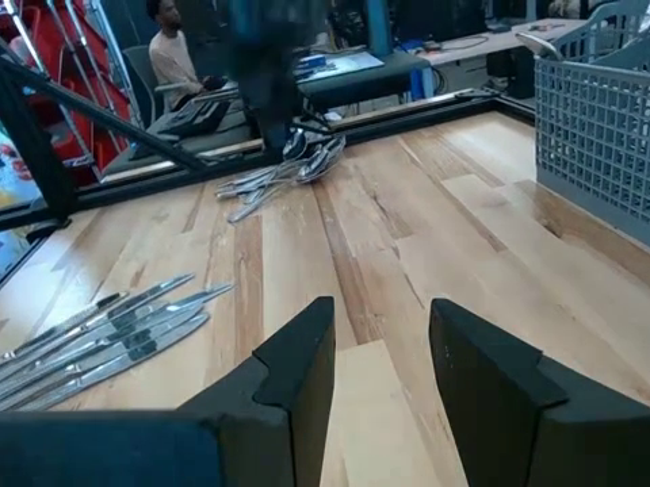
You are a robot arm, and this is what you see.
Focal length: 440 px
Between the surface at (x=458, y=292) and the surface at (x=314, y=192), the more distant from the lens is the surface at (x=314, y=192).
The picture puts the surface at (x=243, y=395) at a depth of 6 cm.
Of the surface at (x=130, y=242) and the surface at (x=641, y=186), the one nearer the lens is the surface at (x=641, y=186).
Of the surface at (x=31, y=355) and the surface at (x=297, y=114), the camera is closer to the surface at (x=31, y=355).
A string stretched from the surface at (x=130, y=242) to the surface at (x=458, y=292) would measure 42 cm.
In the real scene, the surface at (x=297, y=114) and the surface at (x=641, y=186) are separated by 53 cm, point to point.
Straight-line distance, the surface at (x=314, y=192) to the surface at (x=31, y=355): 35 cm.
